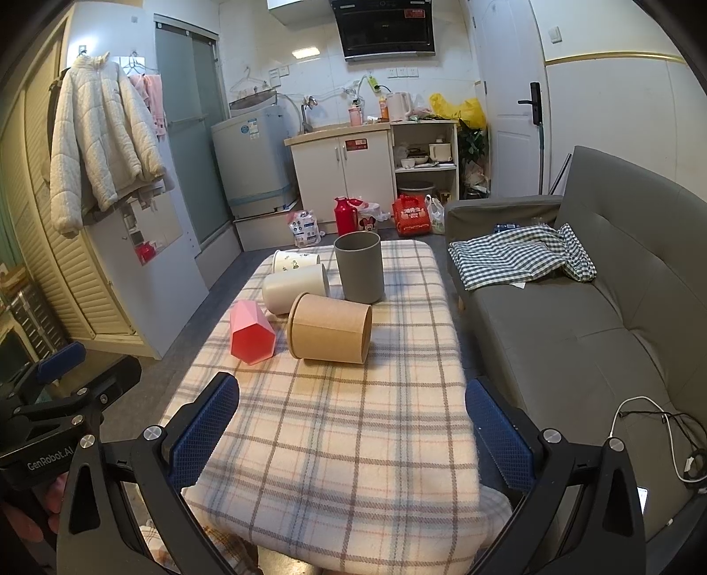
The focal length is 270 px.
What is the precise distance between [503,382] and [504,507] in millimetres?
429

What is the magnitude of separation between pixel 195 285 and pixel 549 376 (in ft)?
5.81

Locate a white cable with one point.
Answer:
(670, 437)

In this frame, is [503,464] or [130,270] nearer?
[503,464]

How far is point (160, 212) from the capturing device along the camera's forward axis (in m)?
1.18

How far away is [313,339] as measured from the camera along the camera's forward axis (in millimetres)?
316

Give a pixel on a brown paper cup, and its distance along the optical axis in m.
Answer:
(329, 328), 0.311 m

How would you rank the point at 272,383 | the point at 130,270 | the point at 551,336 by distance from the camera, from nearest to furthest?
the point at 272,383 < the point at 551,336 < the point at 130,270

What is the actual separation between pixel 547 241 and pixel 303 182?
1.66 meters

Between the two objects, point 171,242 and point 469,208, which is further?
point 171,242

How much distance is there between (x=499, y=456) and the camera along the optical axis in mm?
73

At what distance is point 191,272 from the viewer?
1455 mm

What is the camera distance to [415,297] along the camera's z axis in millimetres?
444

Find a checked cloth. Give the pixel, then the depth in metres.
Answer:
(521,258), 0.786 metres

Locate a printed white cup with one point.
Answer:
(295,261)

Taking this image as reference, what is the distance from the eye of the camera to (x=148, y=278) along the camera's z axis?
1.10 m

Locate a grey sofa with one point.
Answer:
(596, 318)

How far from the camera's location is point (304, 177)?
186.1 cm

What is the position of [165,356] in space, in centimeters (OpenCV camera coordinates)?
(-98.6, 31.7, 115.8)

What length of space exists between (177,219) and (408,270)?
1.48 m

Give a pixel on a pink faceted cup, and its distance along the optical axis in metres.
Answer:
(252,332), 0.347 metres

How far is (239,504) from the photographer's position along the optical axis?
199mm

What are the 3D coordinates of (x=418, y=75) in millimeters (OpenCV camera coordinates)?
(528, -1791, 1628)
